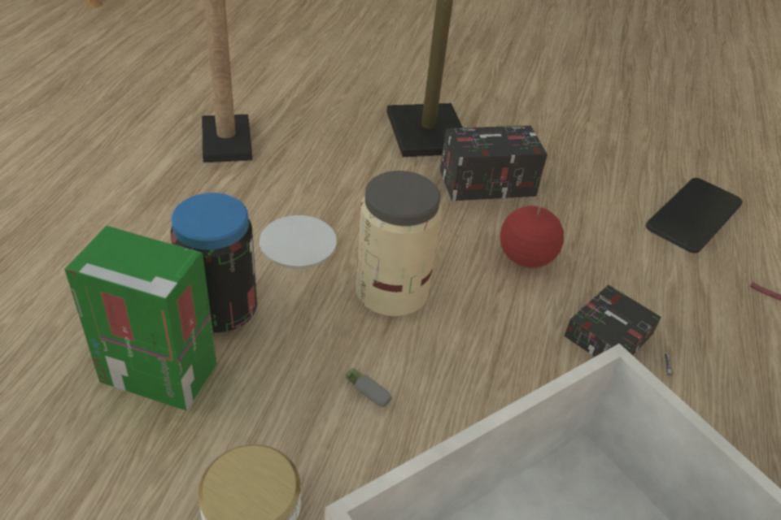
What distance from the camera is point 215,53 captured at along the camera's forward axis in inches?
36.77

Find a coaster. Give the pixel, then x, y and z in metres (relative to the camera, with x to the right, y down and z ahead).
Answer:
(298, 241), at (-0.112, -0.022, 0.892)

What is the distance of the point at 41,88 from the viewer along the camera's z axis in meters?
1.10

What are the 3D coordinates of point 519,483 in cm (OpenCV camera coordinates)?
(11.8, 20.5, 67.6)

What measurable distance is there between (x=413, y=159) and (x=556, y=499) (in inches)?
20.99

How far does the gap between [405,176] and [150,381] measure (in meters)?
0.32

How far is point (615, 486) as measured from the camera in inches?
26.82

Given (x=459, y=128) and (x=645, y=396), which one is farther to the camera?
(x=459, y=128)

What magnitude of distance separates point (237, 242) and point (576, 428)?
369 millimetres

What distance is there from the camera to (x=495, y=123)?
1.13m

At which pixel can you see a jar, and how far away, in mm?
[397, 242], 739 mm

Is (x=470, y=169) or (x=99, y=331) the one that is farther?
(x=470, y=169)

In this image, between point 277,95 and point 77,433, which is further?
point 277,95

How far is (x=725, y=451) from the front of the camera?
579 mm

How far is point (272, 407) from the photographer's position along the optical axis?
71.9 cm

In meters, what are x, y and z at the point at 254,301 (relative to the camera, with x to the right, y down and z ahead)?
(-0.145, 0.044, 0.787)

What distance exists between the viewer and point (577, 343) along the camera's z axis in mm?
807

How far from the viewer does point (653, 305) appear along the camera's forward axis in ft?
2.84

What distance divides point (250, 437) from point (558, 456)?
292 millimetres
